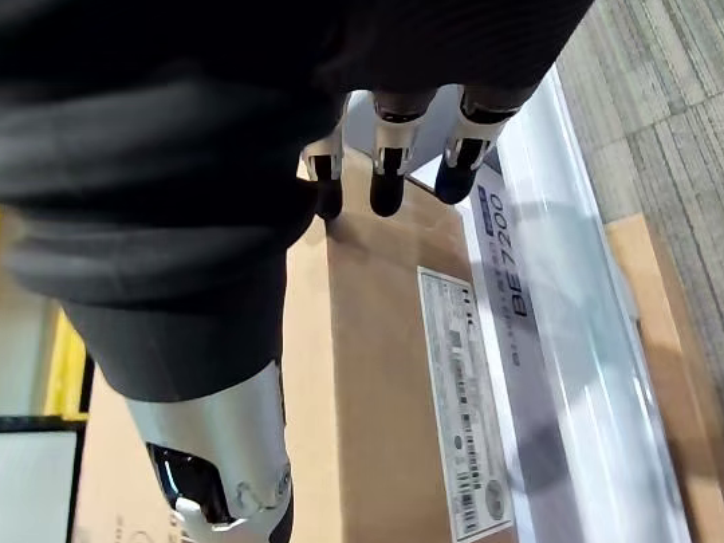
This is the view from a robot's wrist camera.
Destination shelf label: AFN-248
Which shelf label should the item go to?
The item should go to the shelf labelled AFN-248.
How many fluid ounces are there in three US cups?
There are 24 US fluid ounces in three US cups.
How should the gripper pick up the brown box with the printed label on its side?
Grip opposite sides firmly without crushing it.
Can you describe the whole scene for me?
A robotic hand with a black covering and silver, dark-tipped fingers reaches over packaged goods. Beneath it are a brown carton and a package with a shiny clear surface, with grey striped flooring at the upper right. Something bright yellow is partly visible at the left edge.
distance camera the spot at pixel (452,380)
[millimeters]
184 millimeters
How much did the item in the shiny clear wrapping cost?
The photo doesn't show a price, so I can't tell what it cost.
